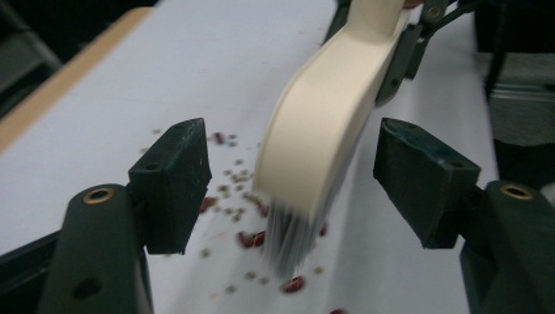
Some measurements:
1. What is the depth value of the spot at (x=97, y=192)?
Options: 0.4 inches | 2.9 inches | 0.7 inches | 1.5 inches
2.9 inches
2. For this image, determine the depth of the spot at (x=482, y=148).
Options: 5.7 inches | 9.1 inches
9.1 inches
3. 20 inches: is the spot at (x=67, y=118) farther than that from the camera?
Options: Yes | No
No
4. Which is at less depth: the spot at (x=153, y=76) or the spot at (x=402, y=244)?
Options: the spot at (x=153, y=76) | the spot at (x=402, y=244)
the spot at (x=402, y=244)
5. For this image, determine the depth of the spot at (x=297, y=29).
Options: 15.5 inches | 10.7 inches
15.5 inches
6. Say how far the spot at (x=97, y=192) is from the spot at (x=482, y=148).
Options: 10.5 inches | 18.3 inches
10.5 inches
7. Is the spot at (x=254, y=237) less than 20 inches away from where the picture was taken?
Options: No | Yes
Yes
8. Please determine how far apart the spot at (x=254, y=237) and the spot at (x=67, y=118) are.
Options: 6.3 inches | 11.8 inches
11.8 inches
